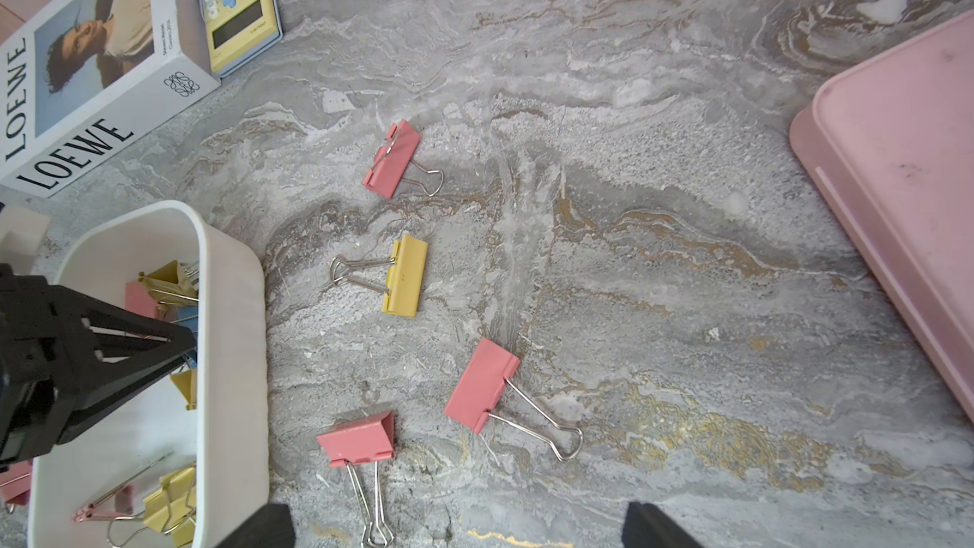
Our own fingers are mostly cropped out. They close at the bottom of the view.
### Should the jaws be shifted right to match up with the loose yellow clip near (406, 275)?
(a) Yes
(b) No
b

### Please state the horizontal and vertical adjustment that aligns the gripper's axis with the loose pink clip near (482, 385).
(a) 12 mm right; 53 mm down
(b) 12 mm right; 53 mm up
a

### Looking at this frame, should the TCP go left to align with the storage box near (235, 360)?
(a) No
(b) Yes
b

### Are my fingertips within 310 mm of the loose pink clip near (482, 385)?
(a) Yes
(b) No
a

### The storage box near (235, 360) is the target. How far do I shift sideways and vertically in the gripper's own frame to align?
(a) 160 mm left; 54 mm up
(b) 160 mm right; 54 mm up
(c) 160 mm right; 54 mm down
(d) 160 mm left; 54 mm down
d

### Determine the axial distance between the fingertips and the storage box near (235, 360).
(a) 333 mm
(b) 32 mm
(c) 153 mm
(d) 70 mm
c

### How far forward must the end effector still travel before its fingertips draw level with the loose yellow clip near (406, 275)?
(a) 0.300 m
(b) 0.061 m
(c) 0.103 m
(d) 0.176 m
d

